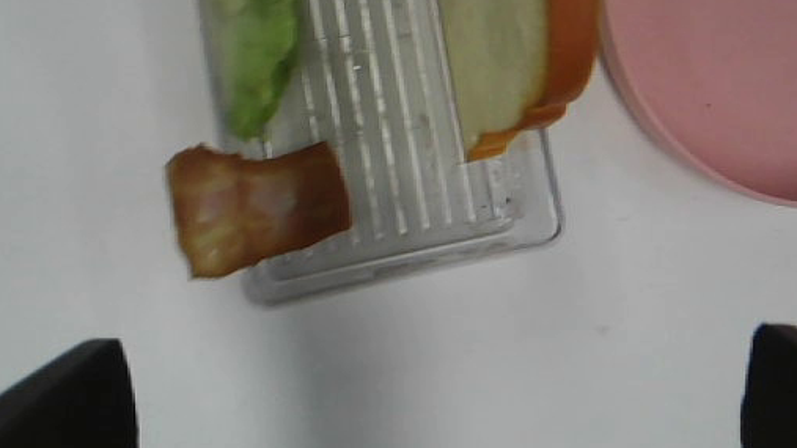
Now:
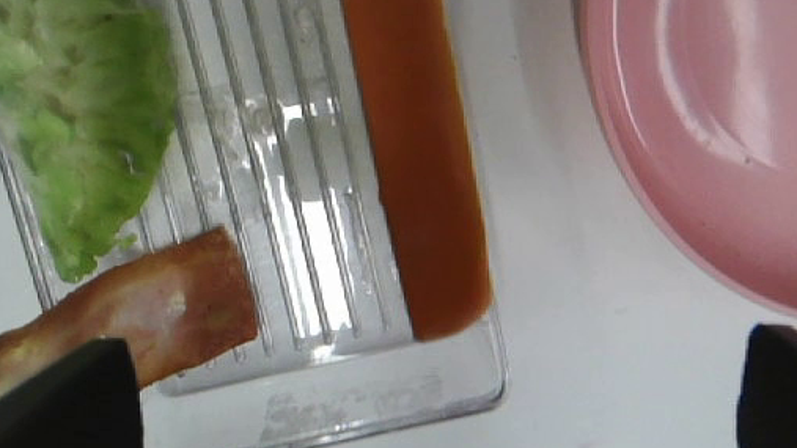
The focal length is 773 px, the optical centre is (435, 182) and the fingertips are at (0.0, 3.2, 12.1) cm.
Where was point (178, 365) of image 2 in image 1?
[287, 246]
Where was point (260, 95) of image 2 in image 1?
[365, 45]
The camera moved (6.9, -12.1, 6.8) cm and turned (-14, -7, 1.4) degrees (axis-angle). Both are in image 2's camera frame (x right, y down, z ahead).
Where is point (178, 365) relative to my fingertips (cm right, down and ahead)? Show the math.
In image 1: (287, 246)
Lens distortion: small
With the camera's turn undone = (287, 246) rotated by (14, 7, -1.4) degrees = (382, 59)
Shift in y = 59 - 365 = -306 px
Pixels from centre = 59 - 182 = -123 px
Depth = (focal length * move down - pixels from centre * move ahead) / shift = (773 * (-12.1) - (-123) * 6.8) / (-306) = (-9353.3 - (-836.4)) / (-306) = -8516.9 / (-306) = 27.8 cm
Right of the camera = (x - centre x) * depth / focal length = (178 - 435) * 27.8 / 773 = -9.2 cm
Down from the camera = (y - centre y) * depth / focal length = (365 - 182) * 27.8 / 773 = 6.6 cm
Offset = (right, down, depth) - fingertips = (-9.2, 6.6, 27.8) - (0.0, 3.2, 12.1) = (-9.2, 3.4, 15.7) cm
Would closing now pinch that exact spot? no
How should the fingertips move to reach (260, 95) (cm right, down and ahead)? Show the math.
In image 1: (365, 45)
Lens distortion: small
With the camera's turn undone = (365, 45) rotated by (14, 7, -1.4) degrees = (452, -161)
Shift in y = -161 - 95 = -256 px
Pixels from centre = -161 - 182 = -343 px
Depth = (focal length * move down - pixels from centre * move ahead) / shift = (773 * (-12.1) - (-343) * 6.8) / (-256) = (-9353.3 - (-2332.4)) / (-256) = -7020.9 / (-256) = 27.4 cm
Right of the camera = (x - centre x) * depth / focal length = (260 - 435) * 27.4 / 773 = -6.2 cm
Down from the camera = (y - centre y) * depth / focal length = (95 - 182) * 27.4 / 773 = -3.1 cm
Offset = (right, down, depth) - fingertips = (-6.2, -3.1, 27.4) - (0.0, 3.2, 12.1) = (-6.2, -6.3, 15.3) cm
Would closing now pinch that exact spot? no
